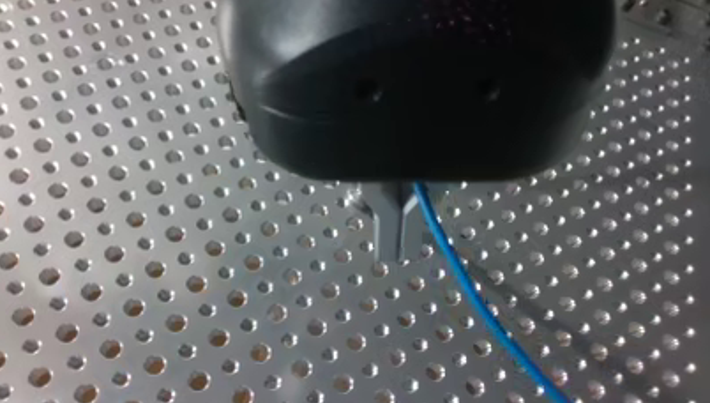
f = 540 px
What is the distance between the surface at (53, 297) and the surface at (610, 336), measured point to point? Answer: Estimated: 0.272 meters.
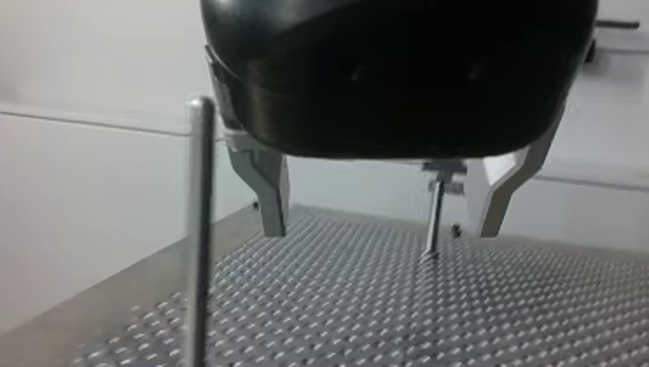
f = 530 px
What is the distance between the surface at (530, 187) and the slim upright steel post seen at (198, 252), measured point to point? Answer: Estimated: 0.977 meters.
